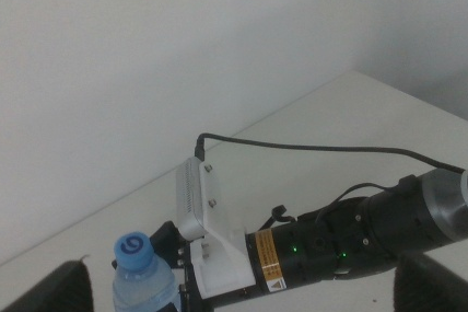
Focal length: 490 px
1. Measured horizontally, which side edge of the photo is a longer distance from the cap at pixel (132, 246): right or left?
right
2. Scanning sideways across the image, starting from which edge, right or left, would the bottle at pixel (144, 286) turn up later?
right
